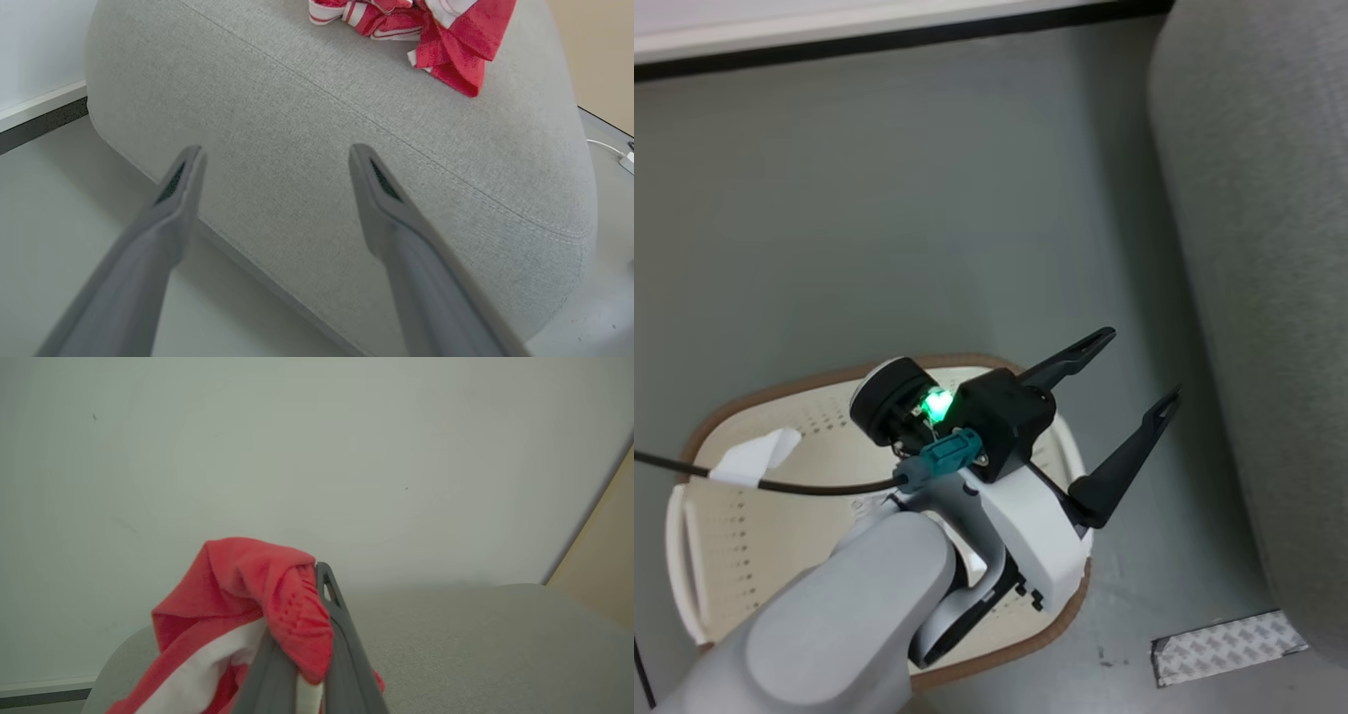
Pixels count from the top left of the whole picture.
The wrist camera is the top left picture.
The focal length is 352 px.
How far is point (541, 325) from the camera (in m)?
0.268
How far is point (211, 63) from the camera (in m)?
0.324
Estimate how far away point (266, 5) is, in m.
0.339
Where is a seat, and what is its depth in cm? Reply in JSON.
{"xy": [310, 91], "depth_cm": 29.9}
